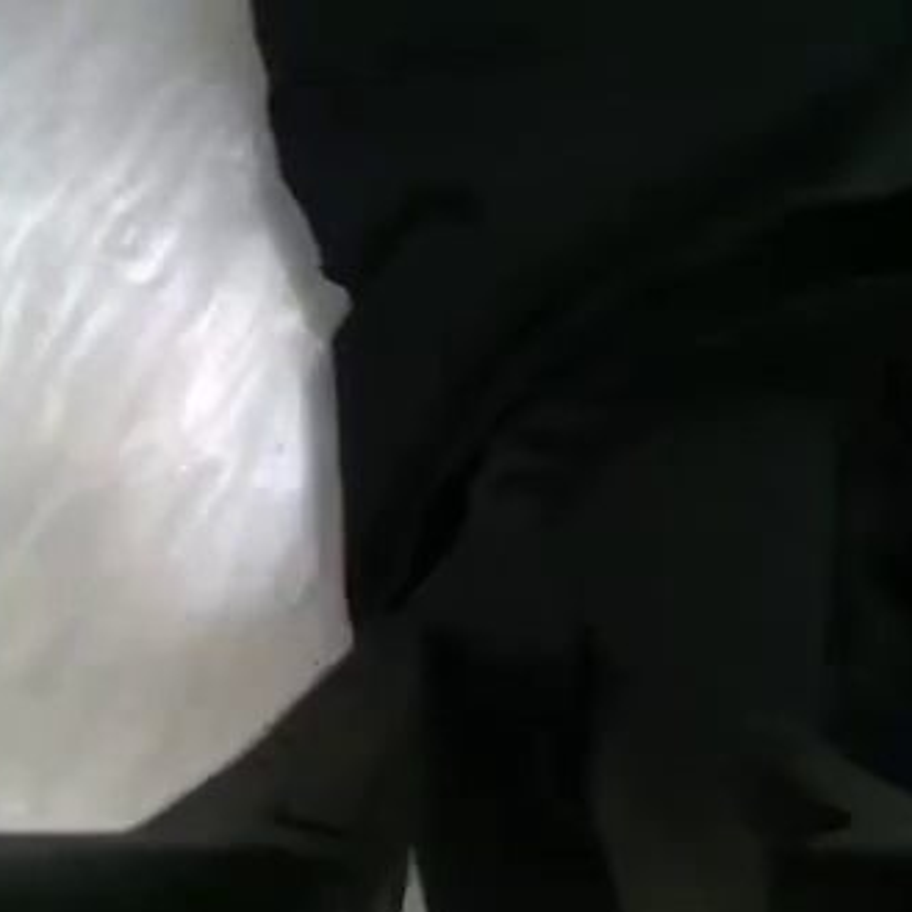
Along the gripper's pointing direction, how far is the fingertip plane from the black garment at (630,594)? (Unit: millimetres) Digits only.
Answer: 28
How far do I shift left or right to line up with the black garment at (630,594)? (Unit: millimetres) Digits only. Count right as positive.
Answer: 23
